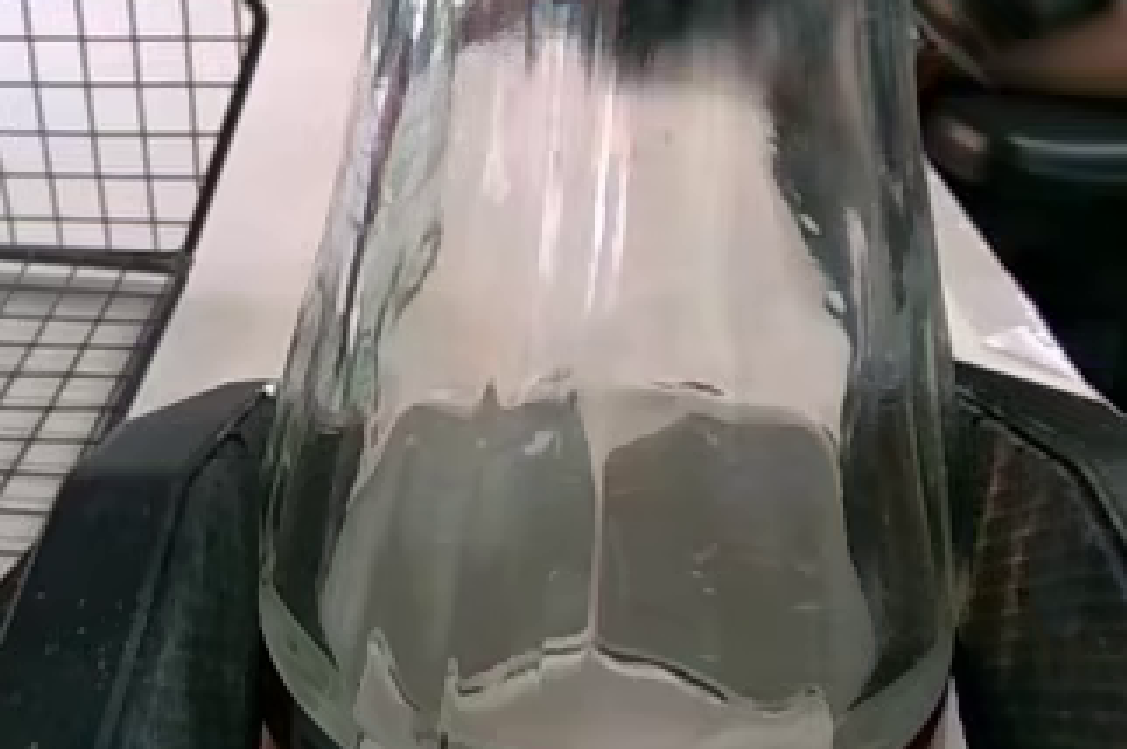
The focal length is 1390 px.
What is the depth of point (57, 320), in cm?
32.8
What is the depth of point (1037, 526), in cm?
7.6
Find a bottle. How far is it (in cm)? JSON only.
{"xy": [589, 232], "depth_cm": 7.7}
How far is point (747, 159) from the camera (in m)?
0.077
